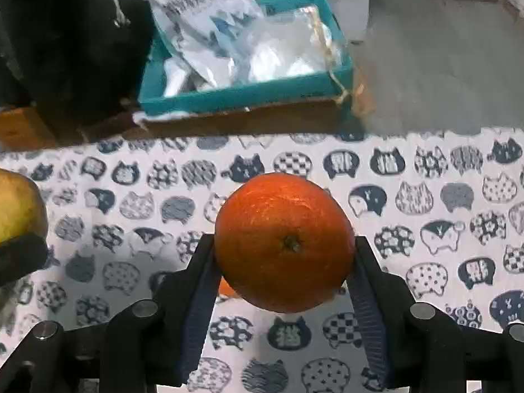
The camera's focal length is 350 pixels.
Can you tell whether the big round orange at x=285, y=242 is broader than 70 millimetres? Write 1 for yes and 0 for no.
0
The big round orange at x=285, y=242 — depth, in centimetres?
9
